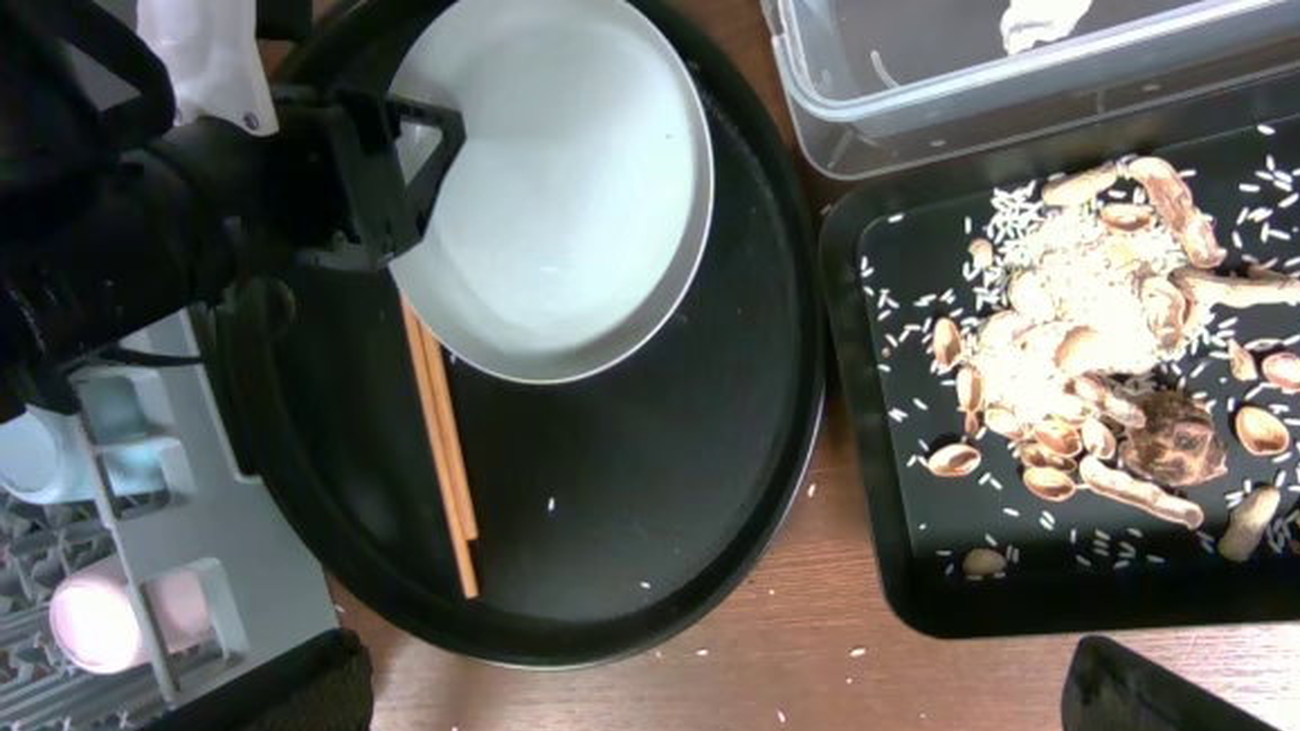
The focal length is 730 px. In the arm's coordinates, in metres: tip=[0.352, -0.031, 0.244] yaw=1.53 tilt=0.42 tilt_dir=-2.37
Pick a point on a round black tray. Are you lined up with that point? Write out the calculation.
Round black tray: at (662, 448)
Where the gripper would land: (888, 407)
Gap right in the image ≈ -0.110 m
Gap up in the image ≈ -0.027 m
Image right, in the arm's axes = (cos(yaw), sin(yaw)) = (cos(1.53), sin(1.53)) = (0.041, 0.999)
Image up, in the arm's axes = (-sin(yaw), cos(yaw)) = (-0.999, 0.041)
Move = gap right × image right + gap up × image up = -0.110 × (0.041, 0.999) + (-0.027) × (-0.999, 0.041) = (0.022, -0.111) m
Goal = tip + move = (0.352, -0.031) + (0.022, -0.111) = (0.374, -0.142) m
Length of the move = √(0.022² + (-0.111)²) = 0.113 m
Lined up (within 0.02 m)? 0.113 ≥ 0.02, so no
